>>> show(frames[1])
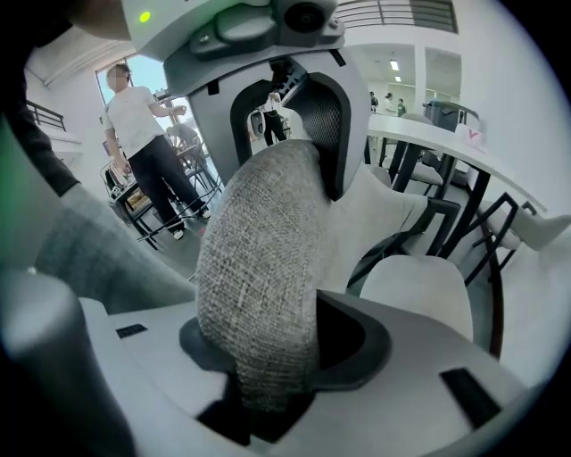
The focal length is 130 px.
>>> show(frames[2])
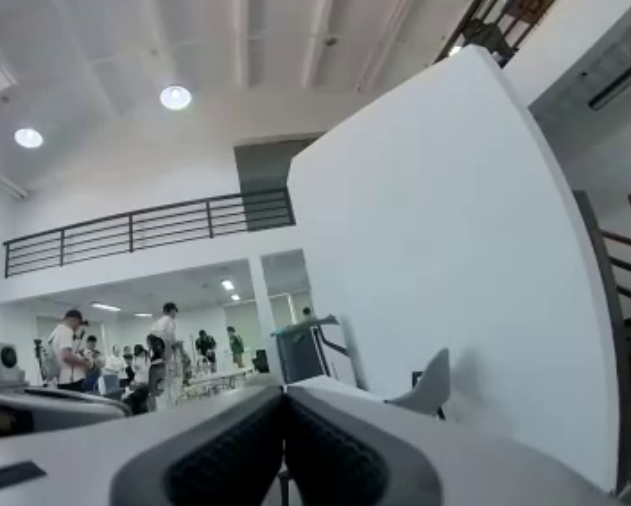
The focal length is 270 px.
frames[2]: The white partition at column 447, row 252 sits 141 cm from the camera.
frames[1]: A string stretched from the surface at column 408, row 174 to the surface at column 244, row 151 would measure 59 cm.
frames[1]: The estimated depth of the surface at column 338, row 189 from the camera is 11 cm.
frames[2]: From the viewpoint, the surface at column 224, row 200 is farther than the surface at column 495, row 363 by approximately 367 cm.
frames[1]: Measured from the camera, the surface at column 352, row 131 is 9 cm away.
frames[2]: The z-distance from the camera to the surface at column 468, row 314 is 131 cm.
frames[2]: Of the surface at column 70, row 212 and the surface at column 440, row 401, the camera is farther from the surface at column 70, row 212.
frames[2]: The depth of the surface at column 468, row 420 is 133 cm.
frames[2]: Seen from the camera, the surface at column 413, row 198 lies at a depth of 161 cm.
